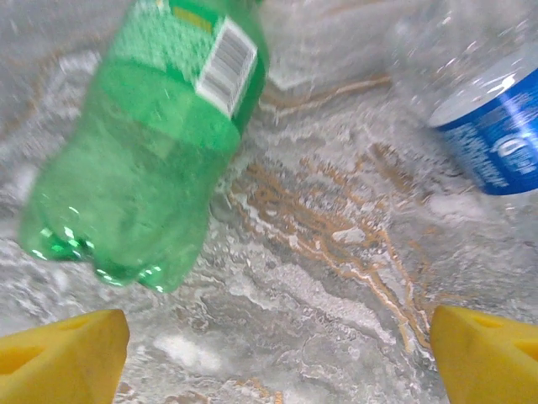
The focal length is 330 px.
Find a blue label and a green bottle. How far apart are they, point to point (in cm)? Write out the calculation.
Blue label: pixel (487, 108), depth ≈ 12.4 cm
Green bottle: pixel (152, 151), depth ≈ 10.9 cm
Gap in the image plane ≈ 12.3 cm
Depth gap = 12.4 - 10.9 = 1.5 cm
Straight-line distance = sqrt(gap in the image plane^2 + depth gap^2) = sqrt(12.3^2 + 1.5^2) = 12.4 cm
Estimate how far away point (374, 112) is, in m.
0.174
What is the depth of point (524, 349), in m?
0.068
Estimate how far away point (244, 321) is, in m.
0.160
